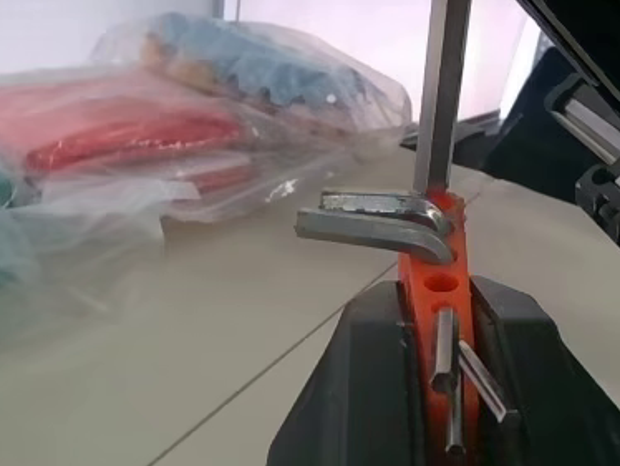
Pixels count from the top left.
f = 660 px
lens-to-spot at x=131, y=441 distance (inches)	12.5
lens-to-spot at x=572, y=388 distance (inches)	2.6
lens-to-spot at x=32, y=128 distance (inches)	19.6
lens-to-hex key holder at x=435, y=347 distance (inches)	2.9
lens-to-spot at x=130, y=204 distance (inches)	15.1
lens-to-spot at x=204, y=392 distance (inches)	14.0
